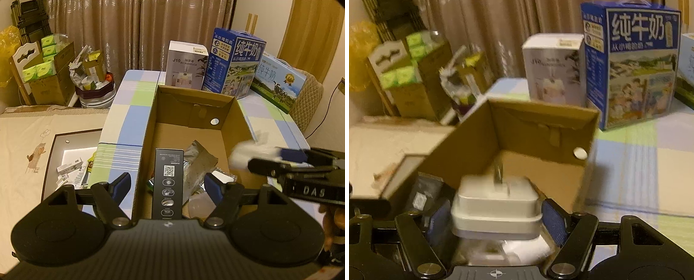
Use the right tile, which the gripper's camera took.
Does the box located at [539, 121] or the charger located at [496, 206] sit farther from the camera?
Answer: The box.
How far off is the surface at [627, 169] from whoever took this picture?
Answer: Approx. 16.3 inches.
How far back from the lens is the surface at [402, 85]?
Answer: Approx. 42.4 inches.
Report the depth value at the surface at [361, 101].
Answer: Approx. 54.5 inches.
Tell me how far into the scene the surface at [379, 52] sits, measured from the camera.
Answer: Approx. 46.9 inches.
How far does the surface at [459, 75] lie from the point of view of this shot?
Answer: Approx. 46.9 inches.
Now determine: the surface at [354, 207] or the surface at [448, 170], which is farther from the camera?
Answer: The surface at [448, 170].
